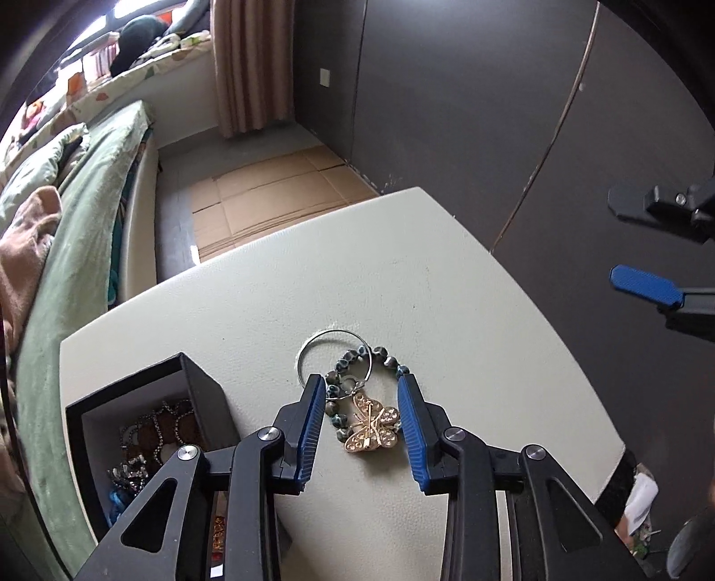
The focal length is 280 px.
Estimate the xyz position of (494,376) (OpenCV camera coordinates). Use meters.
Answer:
(0.100, 0.049, 0.184)

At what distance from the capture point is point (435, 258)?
0.772 feet

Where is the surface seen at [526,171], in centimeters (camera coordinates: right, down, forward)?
(35.3, -29.4, 45.0)

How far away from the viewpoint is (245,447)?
0.07m

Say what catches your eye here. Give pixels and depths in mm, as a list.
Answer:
- gold rhinestone butterfly pendant (371, 427): 156 mm
- black open jewelry box (148, 402): 127 mm

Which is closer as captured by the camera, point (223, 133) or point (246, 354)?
point (246, 354)

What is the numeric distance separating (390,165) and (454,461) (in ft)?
3.13

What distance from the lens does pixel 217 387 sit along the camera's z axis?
156 millimetres

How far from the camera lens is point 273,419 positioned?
160 mm

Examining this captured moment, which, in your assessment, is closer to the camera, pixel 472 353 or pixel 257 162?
pixel 472 353

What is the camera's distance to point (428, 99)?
563mm

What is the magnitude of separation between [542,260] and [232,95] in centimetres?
148.4

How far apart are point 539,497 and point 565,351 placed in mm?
203

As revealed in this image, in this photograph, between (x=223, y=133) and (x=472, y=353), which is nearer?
(x=472, y=353)

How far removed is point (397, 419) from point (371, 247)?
0.475ft

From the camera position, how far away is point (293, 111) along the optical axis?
1289 millimetres

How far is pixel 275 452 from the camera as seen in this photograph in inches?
2.66

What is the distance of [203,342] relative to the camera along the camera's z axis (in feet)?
0.59
